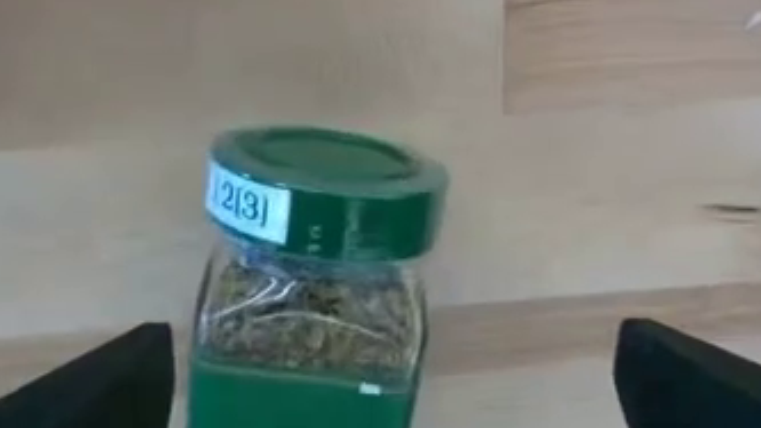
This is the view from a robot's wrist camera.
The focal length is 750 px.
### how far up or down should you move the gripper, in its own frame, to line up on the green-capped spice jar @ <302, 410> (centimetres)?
Go 2.1 cm down.

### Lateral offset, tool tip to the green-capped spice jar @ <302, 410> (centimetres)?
Just about 1.8 cm left.

